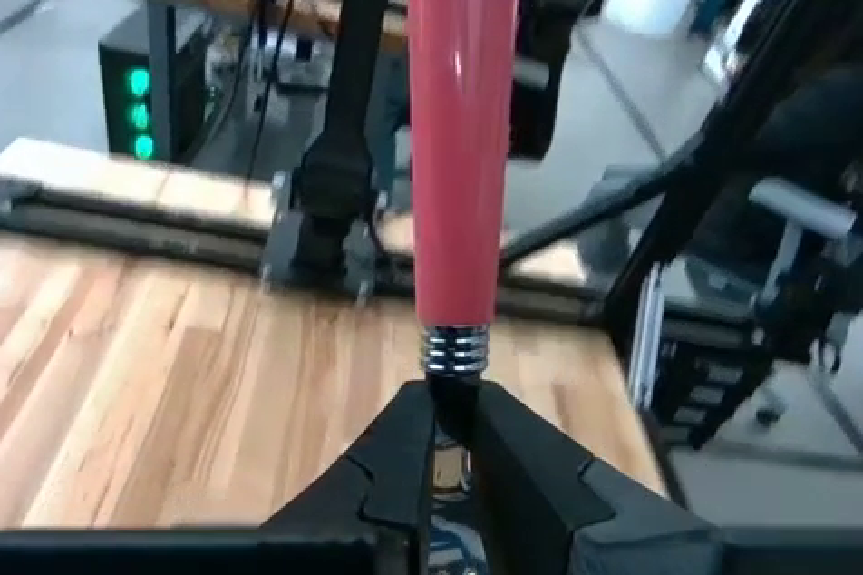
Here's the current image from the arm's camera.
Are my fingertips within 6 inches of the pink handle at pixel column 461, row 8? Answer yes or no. yes
